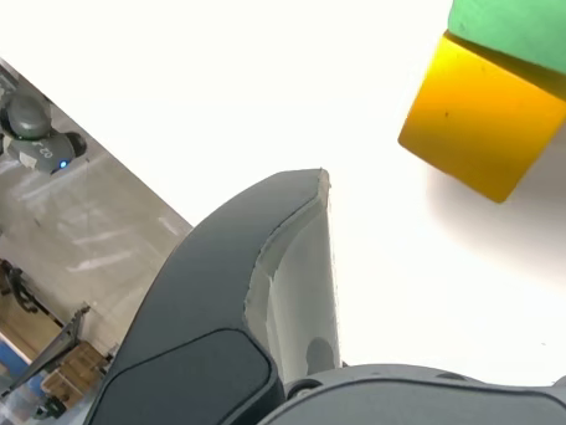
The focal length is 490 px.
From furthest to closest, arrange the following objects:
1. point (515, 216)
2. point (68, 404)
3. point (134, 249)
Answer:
point (68, 404), point (134, 249), point (515, 216)

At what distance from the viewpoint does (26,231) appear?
3.75m

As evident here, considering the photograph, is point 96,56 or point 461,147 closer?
point 461,147

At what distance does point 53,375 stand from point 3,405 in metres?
0.61

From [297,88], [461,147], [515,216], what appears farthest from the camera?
[297,88]

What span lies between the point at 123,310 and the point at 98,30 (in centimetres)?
346.1

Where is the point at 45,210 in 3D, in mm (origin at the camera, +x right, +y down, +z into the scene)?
(-1524, -11, 3247)

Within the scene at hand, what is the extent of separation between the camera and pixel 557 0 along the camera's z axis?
106 mm

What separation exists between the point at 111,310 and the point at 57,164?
2.47 m

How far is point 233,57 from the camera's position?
0.24 meters

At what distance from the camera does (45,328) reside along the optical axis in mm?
4253

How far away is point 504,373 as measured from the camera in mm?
256

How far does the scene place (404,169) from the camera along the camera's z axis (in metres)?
0.21

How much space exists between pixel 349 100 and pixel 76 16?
0.616 ft

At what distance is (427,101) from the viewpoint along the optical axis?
14.2 cm

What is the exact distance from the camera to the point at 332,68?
8.13 inches

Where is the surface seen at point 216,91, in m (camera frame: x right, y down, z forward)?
(-0.035, -0.064, 0.262)

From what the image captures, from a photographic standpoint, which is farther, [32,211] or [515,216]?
[32,211]

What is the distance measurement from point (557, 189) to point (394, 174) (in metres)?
0.07

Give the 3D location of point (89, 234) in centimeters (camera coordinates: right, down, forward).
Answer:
(-115.7, 13.2, 302.0)

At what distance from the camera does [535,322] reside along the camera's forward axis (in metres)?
0.22

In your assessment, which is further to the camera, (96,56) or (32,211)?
(32,211)

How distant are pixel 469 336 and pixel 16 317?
4.70 metres
